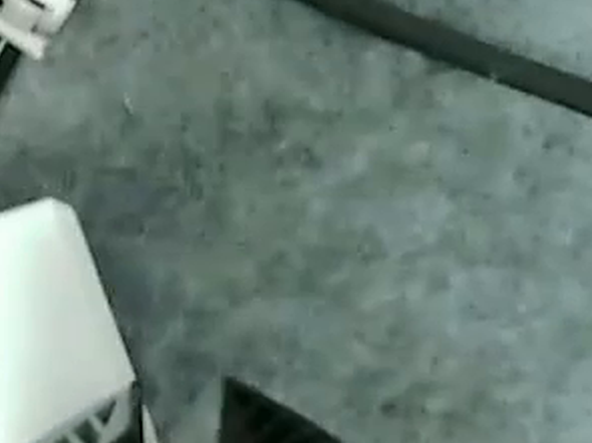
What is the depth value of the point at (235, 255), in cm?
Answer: 14.9 centimetres.
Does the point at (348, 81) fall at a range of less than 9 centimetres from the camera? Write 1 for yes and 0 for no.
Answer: 0
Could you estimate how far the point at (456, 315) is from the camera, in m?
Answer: 0.154 metres.
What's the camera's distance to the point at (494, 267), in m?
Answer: 0.154 metres.
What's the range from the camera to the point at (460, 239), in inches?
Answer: 6.0 inches.
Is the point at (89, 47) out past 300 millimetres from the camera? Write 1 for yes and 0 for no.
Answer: 0
